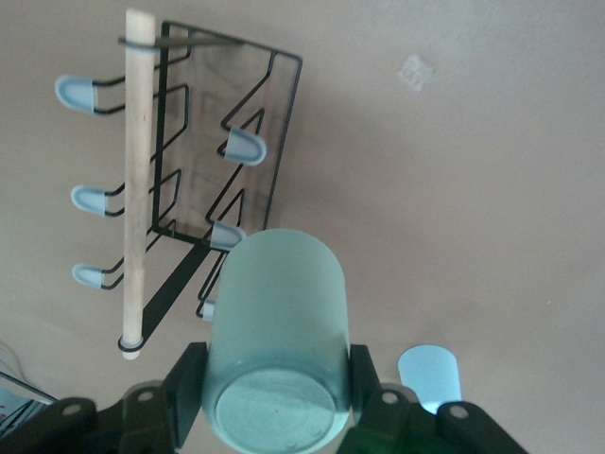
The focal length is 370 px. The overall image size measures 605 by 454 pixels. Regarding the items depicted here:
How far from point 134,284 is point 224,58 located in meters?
0.224

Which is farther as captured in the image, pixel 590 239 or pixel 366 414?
pixel 590 239

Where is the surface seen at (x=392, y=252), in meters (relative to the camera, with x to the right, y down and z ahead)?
(0.100, 0.027, 0.417)

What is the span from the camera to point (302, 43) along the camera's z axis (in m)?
0.331

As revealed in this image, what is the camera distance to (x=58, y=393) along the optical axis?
633 millimetres

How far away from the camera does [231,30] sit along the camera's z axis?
0.334 meters

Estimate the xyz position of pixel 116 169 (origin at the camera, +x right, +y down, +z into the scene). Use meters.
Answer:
(-0.216, -0.067, 0.417)

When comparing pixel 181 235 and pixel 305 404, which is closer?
pixel 305 404

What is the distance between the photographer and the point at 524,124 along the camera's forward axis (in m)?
0.337

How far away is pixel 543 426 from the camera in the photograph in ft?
1.682

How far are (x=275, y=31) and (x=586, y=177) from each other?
1.073 feet

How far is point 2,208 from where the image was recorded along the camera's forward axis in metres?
0.464

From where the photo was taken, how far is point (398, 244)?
1.351 feet

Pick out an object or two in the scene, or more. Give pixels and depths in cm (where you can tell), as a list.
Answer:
- mint cup [278, 331]: 13.4 cm
- light blue cup [429, 375]: 43.8 cm
- holder [223, 142]

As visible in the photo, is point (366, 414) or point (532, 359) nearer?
point (366, 414)

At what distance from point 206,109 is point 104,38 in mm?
116

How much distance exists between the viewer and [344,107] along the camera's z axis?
1.154ft

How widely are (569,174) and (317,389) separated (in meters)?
0.356
